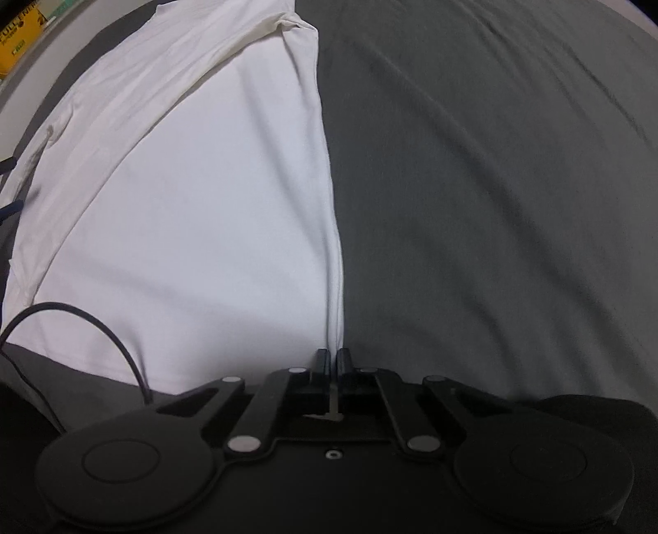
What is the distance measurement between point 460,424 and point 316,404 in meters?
0.046

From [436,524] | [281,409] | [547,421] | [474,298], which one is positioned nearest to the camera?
[436,524]

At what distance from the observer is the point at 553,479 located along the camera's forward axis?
3.9 centimetres

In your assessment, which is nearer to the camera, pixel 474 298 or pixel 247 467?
pixel 247 467

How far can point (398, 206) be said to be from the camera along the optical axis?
15.5 centimetres

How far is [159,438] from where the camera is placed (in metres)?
0.053

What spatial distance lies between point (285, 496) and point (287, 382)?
4.7 centimetres

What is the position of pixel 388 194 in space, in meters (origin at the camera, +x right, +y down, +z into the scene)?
(0.030, -0.048, 0.157)

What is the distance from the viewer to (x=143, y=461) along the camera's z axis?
0.045 meters

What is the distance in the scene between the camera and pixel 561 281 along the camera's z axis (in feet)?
0.456

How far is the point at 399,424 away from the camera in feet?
0.215

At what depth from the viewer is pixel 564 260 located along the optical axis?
0.456 feet

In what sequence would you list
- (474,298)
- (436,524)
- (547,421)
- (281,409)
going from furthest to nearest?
(474,298)
(281,409)
(547,421)
(436,524)

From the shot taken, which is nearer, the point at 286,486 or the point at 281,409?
the point at 286,486

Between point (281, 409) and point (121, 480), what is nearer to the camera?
point (121, 480)

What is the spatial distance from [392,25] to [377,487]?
29.0 centimetres

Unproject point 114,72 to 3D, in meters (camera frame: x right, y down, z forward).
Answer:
(-0.268, -0.262, 0.233)

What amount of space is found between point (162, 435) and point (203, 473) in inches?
0.65

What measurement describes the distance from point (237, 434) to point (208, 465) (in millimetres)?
13

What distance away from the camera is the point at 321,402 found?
9.2cm

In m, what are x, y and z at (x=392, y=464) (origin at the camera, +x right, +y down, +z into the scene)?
(0.012, 0.036, 0.053)

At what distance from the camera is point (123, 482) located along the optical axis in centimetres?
3.8
